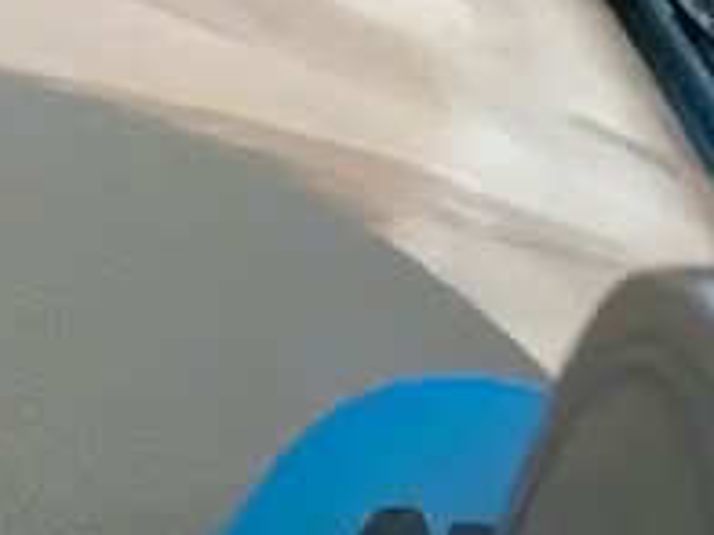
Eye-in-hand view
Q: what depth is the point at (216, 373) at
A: 0.250 m, roughly.
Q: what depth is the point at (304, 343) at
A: 0.277 m, roughly.
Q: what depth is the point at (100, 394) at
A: 0.224 m, roughly.
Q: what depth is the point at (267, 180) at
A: 0.309 m, roughly.
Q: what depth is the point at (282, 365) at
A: 0.267 m, roughly.
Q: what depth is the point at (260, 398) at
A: 0.255 m, roughly.
